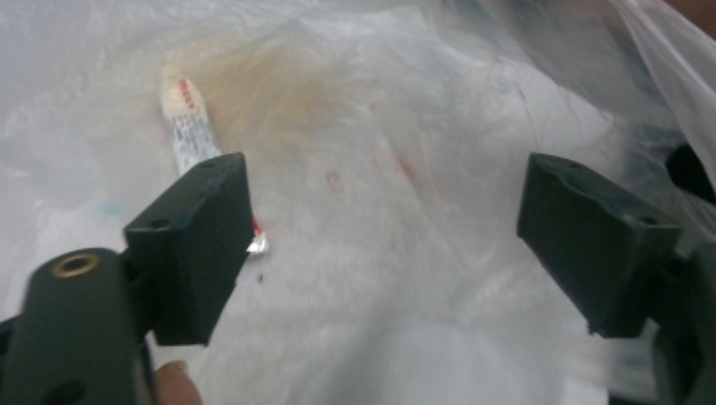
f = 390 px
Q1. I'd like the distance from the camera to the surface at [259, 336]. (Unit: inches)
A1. The camera is 5.9 inches from the surface at [259, 336].

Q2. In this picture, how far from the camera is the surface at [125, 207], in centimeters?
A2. Roughly 17.6 centimeters from the viewpoint.

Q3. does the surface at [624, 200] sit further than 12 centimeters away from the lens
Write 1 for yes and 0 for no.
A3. 0

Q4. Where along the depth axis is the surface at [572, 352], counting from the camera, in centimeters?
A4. Roughly 16.6 centimeters.

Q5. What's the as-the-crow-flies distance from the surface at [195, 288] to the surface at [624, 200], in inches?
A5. It's about 3.4 inches.

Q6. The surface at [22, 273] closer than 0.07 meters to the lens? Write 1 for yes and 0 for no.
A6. 0

